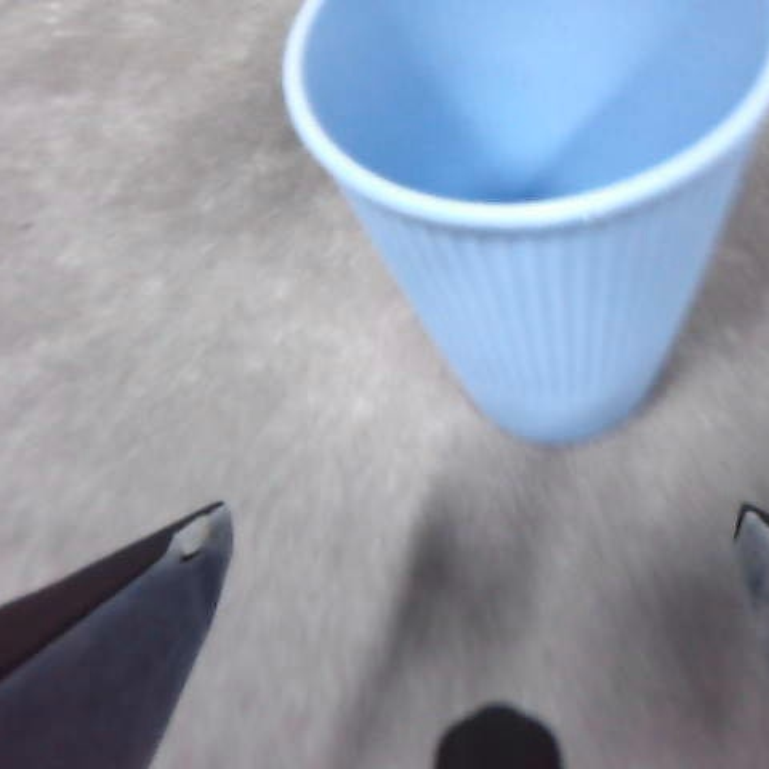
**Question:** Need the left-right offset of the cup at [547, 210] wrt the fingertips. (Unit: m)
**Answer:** right by 0.008 meters

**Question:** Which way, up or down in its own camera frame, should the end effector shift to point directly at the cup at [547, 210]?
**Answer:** up

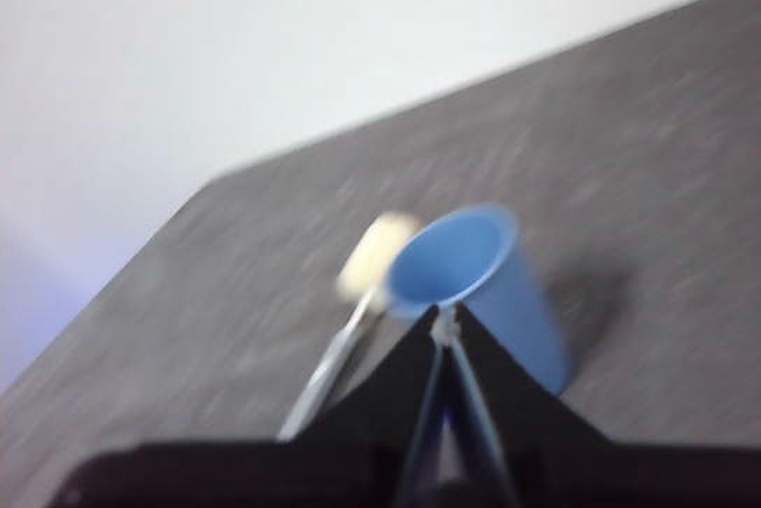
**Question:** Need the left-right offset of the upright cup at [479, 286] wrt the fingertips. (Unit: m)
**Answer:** right by 0.016 meters

